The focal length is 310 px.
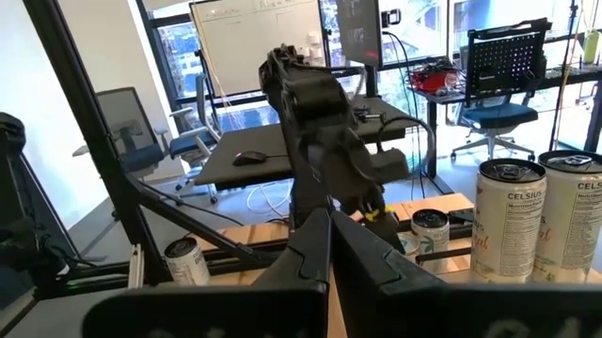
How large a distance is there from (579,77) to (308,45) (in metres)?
2.256

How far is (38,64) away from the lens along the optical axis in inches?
101.47

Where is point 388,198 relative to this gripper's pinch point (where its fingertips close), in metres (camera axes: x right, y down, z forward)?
(0.655, 0.229, 2.404)

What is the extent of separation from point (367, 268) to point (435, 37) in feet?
12.303

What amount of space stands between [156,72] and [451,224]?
3420 mm

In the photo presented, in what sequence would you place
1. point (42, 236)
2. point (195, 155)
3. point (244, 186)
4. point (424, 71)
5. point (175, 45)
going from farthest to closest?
point (175, 45) → point (195, 155) → point (424, 71) → point (244, 186) → point (42, 236)

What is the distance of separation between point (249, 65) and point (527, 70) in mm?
2436

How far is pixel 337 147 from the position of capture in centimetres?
32.5

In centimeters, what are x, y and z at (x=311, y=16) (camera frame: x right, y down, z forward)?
(4.7, -154.5, 308.2)

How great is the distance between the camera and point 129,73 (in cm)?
312.8

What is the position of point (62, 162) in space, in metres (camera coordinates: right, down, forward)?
(-2.212, -0.051, 2.731)

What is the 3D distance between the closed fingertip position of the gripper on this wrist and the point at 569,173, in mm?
281

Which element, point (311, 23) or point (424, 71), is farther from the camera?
point (311, 23)

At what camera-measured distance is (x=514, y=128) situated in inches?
97.91

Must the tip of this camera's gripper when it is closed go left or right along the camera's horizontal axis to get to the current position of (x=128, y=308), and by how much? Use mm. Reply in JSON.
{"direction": "left", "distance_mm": 31}

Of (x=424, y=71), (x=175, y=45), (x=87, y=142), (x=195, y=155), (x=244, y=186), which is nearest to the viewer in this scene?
(x=87, y=142)

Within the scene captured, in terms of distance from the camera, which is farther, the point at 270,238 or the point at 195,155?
the point at 195,155

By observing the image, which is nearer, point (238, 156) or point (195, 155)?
point (238, 156)

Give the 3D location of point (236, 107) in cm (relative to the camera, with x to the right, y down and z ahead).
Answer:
(-77.4, -67.1, 334.6)

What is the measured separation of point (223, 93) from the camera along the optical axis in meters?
3.296

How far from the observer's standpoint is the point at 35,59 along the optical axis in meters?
2.562

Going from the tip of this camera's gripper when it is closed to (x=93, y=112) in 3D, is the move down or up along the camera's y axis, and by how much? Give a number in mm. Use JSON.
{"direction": "up", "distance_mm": 118}

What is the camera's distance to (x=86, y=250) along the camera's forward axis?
2.528m

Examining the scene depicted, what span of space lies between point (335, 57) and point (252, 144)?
7.327 ft

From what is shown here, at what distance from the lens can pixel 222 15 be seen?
3.052 metres

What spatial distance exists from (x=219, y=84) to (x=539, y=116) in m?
3.009

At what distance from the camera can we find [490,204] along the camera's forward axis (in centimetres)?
30.3
